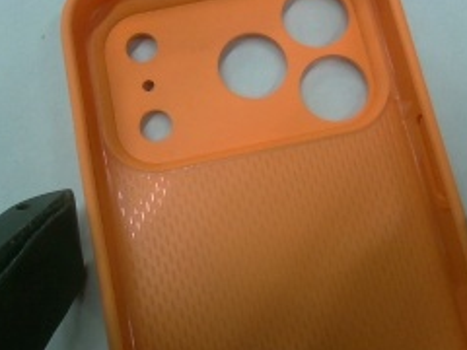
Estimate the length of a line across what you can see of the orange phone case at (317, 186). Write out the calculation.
Physical size ≈ 7.3 cm
Opposite edges: (92, 223), (449, 165)
Apparent size = √((449 − 92)² + (223 − 165)²) = 362 px
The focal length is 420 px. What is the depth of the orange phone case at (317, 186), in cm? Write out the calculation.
Depth = focal length × physical size ÷ apparent size = 420 × 7.3 ÷ 362 = 8.5 cm
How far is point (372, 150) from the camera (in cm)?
9.9
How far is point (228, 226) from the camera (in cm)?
9.6
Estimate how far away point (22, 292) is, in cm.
6.4
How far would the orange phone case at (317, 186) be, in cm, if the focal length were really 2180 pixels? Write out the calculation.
Depth = focal length × physical size ÷ apparent size = 2180 × 7.3 ÷ 362 = 44.0 cm
